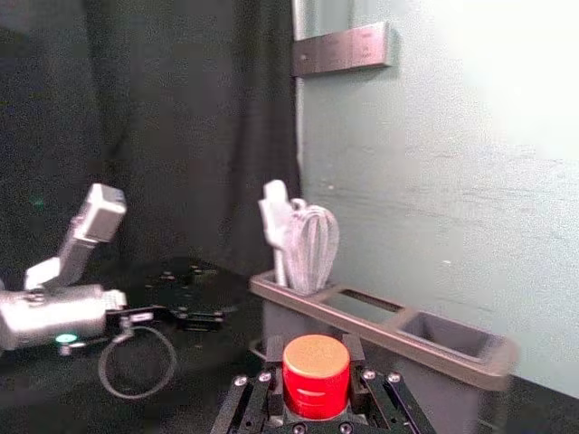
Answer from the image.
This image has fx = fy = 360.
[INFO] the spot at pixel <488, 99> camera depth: 69.6 cm.
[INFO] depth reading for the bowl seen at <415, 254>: Bowl not found.
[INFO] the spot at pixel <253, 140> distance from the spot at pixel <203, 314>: 61.0 cm.
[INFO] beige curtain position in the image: Not found.
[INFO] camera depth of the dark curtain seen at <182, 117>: 84.0 cm.
